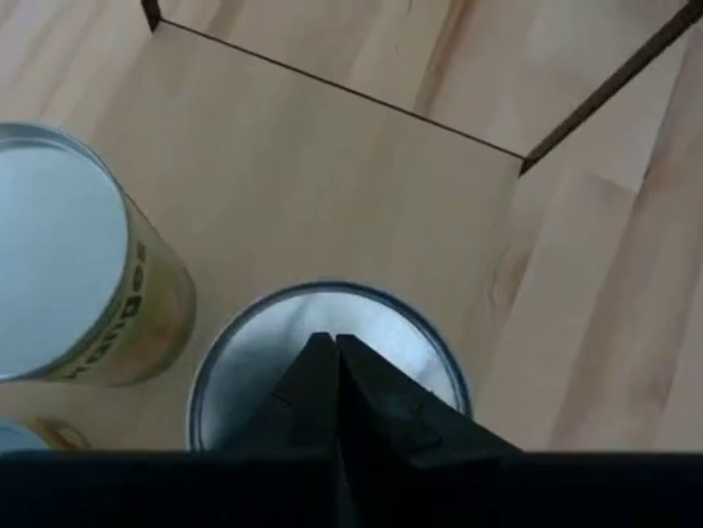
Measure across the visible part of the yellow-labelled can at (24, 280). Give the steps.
Actual size ≈ 6.9 cm
Endpoints: (23, 379), (26, 125)
Apparent size = √((26 − 23)² + (379 − 125)²) = 254 px
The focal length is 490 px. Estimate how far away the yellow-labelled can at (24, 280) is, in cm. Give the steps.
Distance from the camera = focal length × actual size / apparent size = 490 × 6.9 / 254 = 13.3 cm
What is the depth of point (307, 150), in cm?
24.3
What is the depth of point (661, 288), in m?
0.277
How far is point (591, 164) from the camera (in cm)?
29.4
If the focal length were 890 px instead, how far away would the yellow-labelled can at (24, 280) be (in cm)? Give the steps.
Distance from the camera = focal length × actual size / apparent size = 890 × 6.9 / 254 = 24.2 cm
